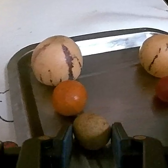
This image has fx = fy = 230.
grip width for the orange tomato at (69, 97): 0.029 m
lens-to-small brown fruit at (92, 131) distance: 0.150 m
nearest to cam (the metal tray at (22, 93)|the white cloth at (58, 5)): the metal tray
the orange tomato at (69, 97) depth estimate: 0.175 m
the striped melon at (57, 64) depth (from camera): 0.190 m
